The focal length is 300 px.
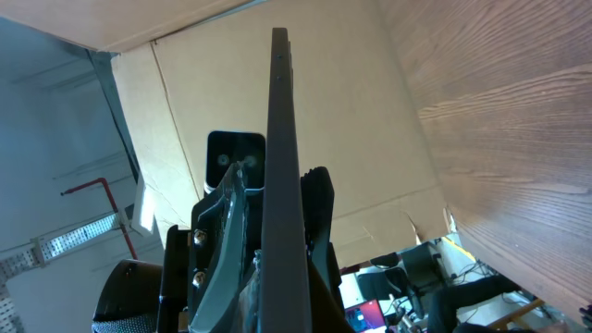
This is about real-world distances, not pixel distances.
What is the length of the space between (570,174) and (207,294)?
1.656 feet

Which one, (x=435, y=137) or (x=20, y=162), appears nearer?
(x=435, y=137)

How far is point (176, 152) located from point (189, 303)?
78.8 centimetres

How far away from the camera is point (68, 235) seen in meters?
2.955

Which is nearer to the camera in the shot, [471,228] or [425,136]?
[471,228]

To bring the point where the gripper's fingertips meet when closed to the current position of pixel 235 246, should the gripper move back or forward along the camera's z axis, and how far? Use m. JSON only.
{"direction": "forward", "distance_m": 0.022}

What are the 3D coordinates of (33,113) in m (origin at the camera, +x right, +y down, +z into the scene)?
(-2.607, -0.522, 2.983)

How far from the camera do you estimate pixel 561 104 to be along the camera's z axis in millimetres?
386

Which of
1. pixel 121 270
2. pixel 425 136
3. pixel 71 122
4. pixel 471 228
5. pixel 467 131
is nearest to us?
pixel 121 270

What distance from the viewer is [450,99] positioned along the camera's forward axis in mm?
636

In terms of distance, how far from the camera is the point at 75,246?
2978 millimetres

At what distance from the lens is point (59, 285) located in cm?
278.9

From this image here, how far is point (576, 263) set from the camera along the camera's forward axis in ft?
1.487

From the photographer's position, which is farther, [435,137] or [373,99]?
[373,99]

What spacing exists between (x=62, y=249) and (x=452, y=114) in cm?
355.6

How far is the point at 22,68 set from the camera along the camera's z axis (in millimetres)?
2970

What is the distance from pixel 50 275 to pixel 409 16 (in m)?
3.545

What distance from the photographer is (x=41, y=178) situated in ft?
9.589

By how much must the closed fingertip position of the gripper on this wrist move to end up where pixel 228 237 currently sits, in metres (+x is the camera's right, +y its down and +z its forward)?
(-0.025, -0.007, 0.020)

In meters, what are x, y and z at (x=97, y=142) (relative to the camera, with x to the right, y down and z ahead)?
(-2.074, -0.237, 3.155)

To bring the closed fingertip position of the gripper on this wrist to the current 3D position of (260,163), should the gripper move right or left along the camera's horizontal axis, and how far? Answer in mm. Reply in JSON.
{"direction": "left", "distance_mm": 23}

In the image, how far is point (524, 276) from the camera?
0.593 metres

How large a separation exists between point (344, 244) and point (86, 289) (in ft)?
10.354

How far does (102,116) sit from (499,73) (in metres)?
3.606

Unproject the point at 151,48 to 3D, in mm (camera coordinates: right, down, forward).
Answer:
(-402, -330, 842)

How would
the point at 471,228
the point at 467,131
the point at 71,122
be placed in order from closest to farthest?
the point at 467,131
the point at 471,228
the point at 71,122

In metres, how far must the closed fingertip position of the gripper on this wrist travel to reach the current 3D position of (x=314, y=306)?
0.031
